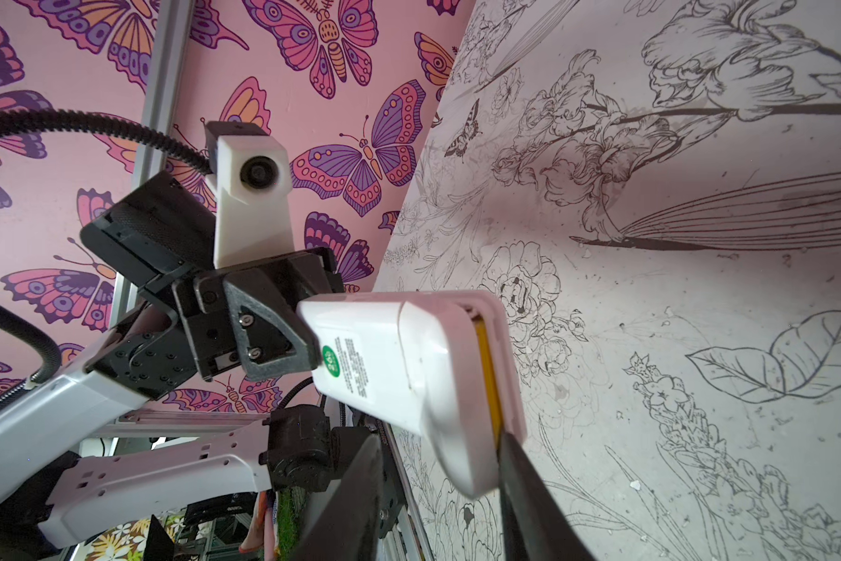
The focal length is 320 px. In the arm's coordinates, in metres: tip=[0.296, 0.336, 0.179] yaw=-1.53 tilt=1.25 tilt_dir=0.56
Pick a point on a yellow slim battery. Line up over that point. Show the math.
Yellow slim battery: pixel (488, 374)
Spot straight below the gripper: (436, 453)
Error right in the picture ≈ 0.020 m
Error up in the picture ≈ 0.019 m
Picture right, in the arm's axes = (cos(yaw), sin(yaw)) = (cos(-1.53), sin(-1.53)) = (0.041, -0.999)
Picture up, in the arm's axes = (-sin(yaw), cos(yaw)) = (0.999, 0.041)
Move = error right × picture right + error up × picture up = 0.020 × (0.041, -0.999) + 0.019 × (0.999, 0.041) = (0.020, -0.019) m
New position = tip + move = (0.296, 0.336) + (0.020, -0.019) = (0.316, 0.317) m
Length of the move = √(0.020² + (-0.019)²) = 0.028 m
Already lined up (within 0.02 m)? 0.028 ≥ 0.02, so no
